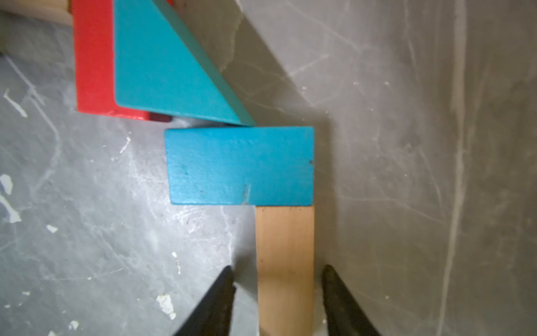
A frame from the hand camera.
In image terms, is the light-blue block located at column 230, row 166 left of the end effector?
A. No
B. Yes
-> B
